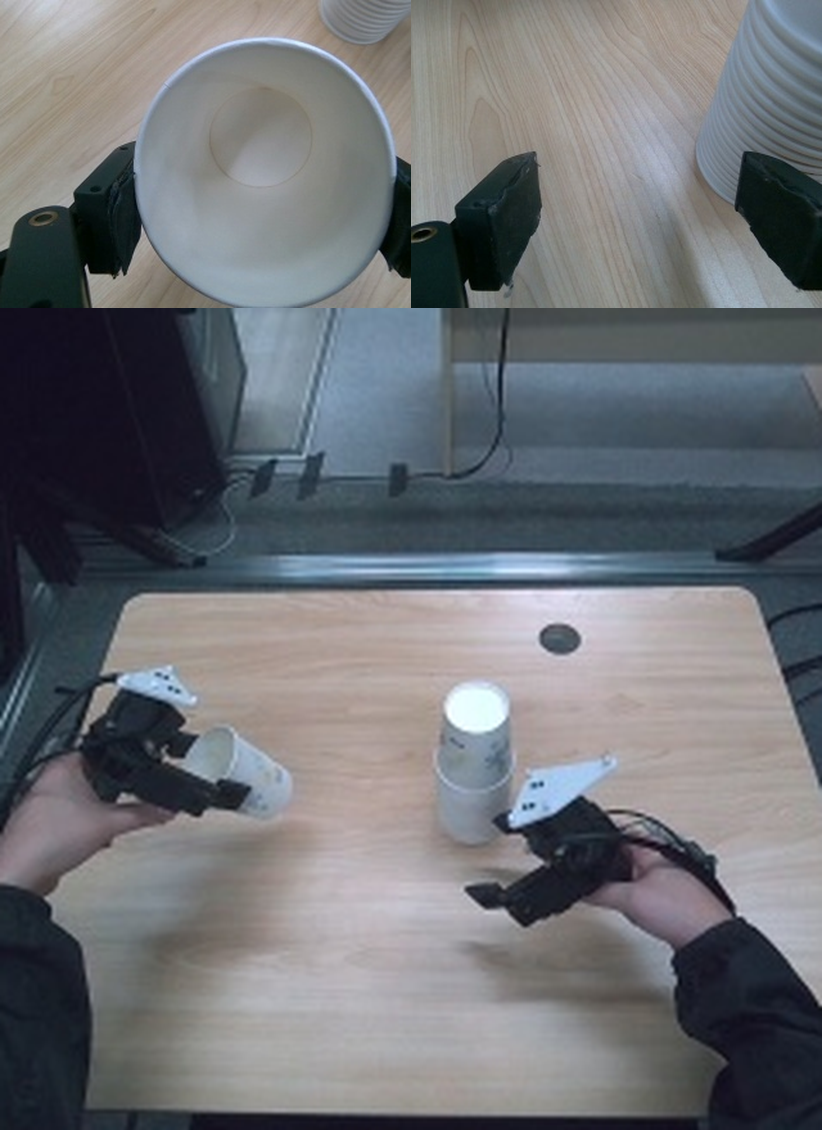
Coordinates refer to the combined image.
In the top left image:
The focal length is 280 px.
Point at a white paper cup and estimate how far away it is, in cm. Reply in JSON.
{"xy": [263, 169], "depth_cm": 13.3}
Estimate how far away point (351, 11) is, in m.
0.231
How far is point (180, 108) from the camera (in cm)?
8.9
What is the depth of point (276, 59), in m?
0.083
